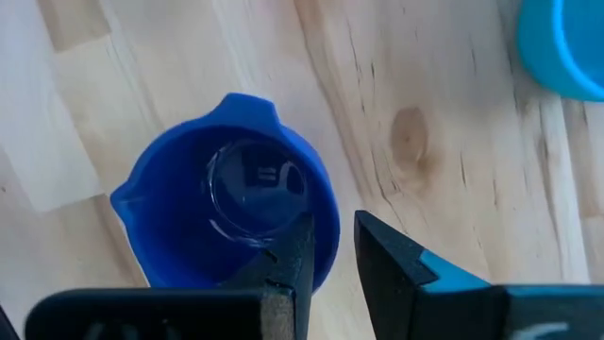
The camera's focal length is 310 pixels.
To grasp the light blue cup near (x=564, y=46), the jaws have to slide right.
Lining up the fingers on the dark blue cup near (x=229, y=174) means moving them 5 centimetres to the left and 0 centimetres up.
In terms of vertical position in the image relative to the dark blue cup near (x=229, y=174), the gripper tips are further down.
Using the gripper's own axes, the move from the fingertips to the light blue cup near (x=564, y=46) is 7 centimetres to the right, 6 centimetres up and 1 centimetre forward.
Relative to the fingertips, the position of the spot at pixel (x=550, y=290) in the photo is lower.
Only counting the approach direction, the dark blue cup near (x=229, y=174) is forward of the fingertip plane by 4 centimetres.
